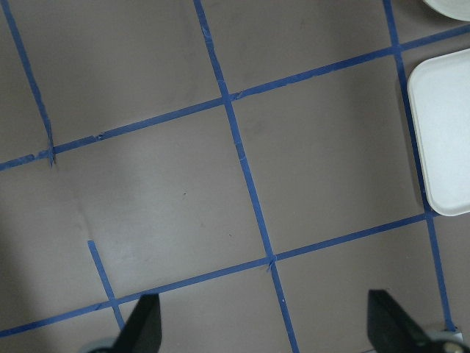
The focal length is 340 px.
[request] Which way and how far, horizontally and vertically, to line the fingers up with the white tray seen at column 439, row 81?
[reply] 26.4 cm to the right, 15.3 cm up
[request] Camera distance of the white tray seen at column 439, row 81?
[reply] approx. 46.4 cm
